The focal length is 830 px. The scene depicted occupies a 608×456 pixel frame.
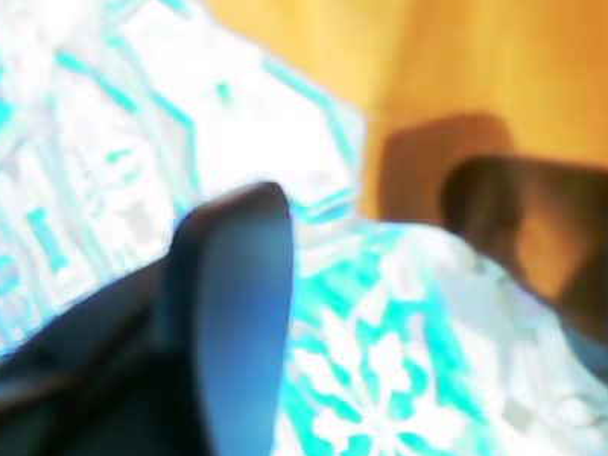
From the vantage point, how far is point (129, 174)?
27.3cm

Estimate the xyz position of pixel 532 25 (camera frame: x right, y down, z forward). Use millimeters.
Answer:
(34, -31, 122)

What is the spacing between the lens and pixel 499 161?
0.450 ft

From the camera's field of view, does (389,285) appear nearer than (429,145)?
No

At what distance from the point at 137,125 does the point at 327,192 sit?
0.288 feet

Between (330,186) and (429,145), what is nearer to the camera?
(429,145)

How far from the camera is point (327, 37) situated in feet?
0.548

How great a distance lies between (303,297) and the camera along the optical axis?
0.214m

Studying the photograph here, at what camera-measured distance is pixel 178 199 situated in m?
0.254

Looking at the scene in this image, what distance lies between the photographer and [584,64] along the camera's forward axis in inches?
4.58

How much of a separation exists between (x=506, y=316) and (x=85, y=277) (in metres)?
0.225

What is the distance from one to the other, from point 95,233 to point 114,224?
0.082ft

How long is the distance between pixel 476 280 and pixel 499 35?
5.1 cm

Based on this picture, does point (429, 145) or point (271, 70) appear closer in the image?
point (429, 145)

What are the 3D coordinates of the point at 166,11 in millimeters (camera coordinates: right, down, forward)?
(-32, -54, 223)

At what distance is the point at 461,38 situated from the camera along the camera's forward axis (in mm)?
134

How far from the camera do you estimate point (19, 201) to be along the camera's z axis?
0.377 m

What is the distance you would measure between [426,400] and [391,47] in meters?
0.081

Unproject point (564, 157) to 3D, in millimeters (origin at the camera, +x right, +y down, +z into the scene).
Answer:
(41, -11, 125)

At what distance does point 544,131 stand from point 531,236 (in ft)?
0.065

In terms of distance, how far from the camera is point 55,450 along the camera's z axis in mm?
79
